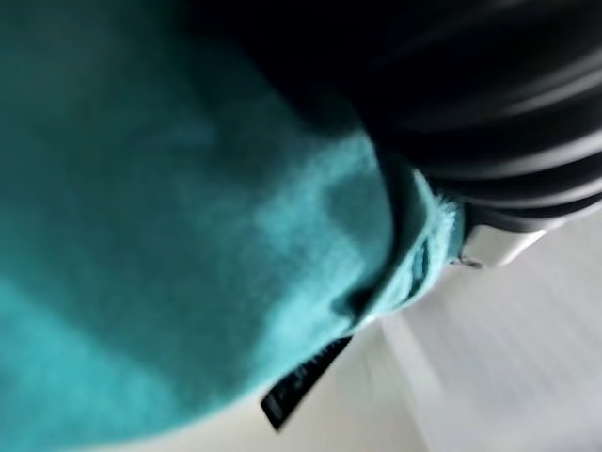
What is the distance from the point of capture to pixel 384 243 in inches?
2.77

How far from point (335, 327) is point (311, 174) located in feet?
0.124

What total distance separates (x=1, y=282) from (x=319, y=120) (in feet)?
0.210

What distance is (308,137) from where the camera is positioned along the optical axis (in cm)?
6.0

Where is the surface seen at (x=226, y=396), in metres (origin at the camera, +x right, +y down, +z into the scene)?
(-0.018, 0.035, 0.062)

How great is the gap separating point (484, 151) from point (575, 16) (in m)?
0.025

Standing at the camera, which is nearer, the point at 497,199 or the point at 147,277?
the point at 147,277

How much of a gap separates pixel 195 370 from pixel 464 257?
108 mm

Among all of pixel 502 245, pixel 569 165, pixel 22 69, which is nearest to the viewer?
pixel 22 69

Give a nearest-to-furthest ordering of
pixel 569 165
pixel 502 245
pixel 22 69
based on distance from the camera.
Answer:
pixel 22 69
pixel 569 165
pixel 502 245

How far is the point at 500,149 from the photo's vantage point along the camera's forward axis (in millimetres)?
61

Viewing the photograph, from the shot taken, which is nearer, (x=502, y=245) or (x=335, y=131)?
(x=335, y=131)

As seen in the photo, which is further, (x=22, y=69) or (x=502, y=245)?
(x=502, y=245)

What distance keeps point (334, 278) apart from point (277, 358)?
0.073ft

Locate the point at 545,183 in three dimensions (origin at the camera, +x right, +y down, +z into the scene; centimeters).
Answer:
(5.6, -1.2, 6.8)

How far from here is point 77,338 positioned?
0.051 m

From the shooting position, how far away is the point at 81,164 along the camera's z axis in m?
0.049

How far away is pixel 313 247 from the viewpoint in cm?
6.4

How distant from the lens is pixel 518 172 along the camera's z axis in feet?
0.213

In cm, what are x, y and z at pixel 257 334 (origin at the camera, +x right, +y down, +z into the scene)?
(-1.1, 2.1, 6.1)

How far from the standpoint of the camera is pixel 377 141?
2.80 inches

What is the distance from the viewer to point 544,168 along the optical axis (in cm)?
6.3

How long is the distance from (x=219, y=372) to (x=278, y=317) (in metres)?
0.017
